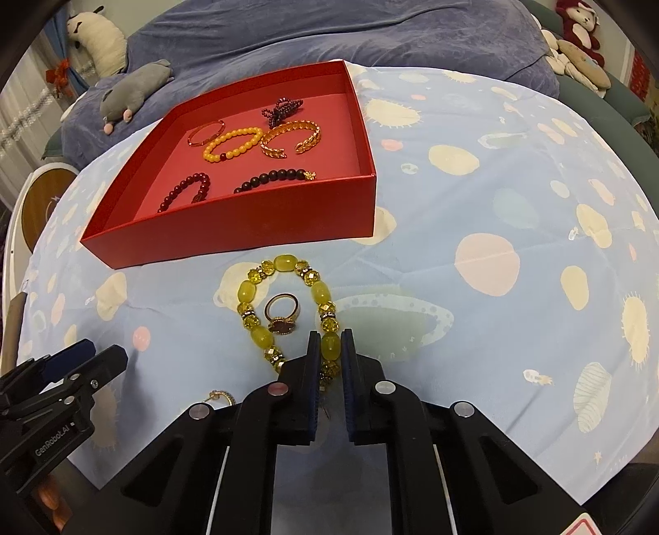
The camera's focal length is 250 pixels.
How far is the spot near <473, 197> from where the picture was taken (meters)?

0.162 m

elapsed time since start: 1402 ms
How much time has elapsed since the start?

1402 ms have elapsed since the start.

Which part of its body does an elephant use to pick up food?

An elephant uses its trunk to pick up food.

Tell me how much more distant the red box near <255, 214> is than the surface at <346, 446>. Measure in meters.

0.029 m

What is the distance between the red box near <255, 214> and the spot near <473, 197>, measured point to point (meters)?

0.152 m

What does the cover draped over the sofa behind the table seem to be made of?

Soft plush fabric

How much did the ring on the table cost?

I can't tell what the ring cost from a photo.

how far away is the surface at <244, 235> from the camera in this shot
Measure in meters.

0.150 m

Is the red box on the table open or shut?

Open

